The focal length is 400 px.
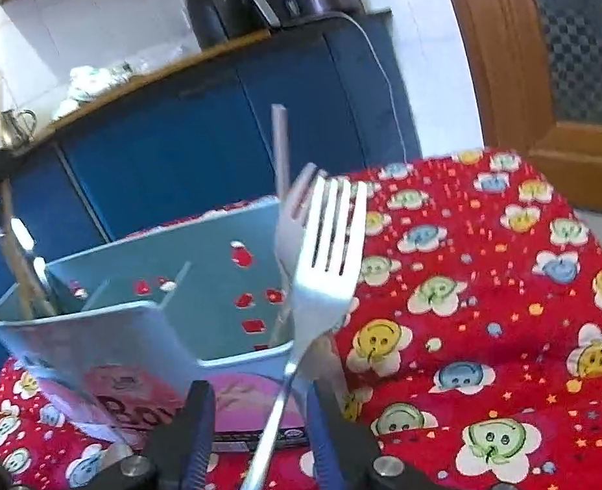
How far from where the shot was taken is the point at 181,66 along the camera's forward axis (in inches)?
30.62

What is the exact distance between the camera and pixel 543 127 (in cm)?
115.0

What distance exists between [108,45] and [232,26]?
1.404 feet

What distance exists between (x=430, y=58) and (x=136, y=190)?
1150mm

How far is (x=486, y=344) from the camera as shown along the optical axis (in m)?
0.20

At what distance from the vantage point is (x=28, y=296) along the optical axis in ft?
0.70

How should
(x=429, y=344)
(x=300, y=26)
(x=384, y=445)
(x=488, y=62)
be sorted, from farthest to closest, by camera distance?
1. (x=488, y=62)
2. (x=300, y=26)
3. (x=429, y=344)
4. (x=384, y=445)

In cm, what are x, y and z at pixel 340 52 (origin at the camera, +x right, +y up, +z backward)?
(13.6, 61.6, -116.6)

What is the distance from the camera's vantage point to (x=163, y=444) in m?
0.08

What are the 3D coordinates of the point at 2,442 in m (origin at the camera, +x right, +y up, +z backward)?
(-0.249, -0.161, -0.233)

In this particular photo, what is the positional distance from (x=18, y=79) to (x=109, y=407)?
121.2 cm

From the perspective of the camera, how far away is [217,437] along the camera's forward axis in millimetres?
186

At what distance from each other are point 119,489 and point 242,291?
150mm

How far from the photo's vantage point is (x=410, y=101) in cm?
148.5

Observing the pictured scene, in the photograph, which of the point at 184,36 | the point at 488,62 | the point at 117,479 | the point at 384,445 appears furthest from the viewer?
the point at 184,36

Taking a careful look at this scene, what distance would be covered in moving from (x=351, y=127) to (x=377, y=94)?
0.666ft

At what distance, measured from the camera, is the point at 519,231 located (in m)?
0.28

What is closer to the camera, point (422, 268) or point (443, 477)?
point (443, 477)

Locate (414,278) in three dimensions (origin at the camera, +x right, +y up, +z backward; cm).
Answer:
(7.9, -2.2, -26.6)

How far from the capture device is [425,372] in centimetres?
21.4

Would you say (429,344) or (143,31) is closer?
(429,344)

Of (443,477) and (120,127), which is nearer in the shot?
(443,477)

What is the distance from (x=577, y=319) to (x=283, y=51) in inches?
39.97
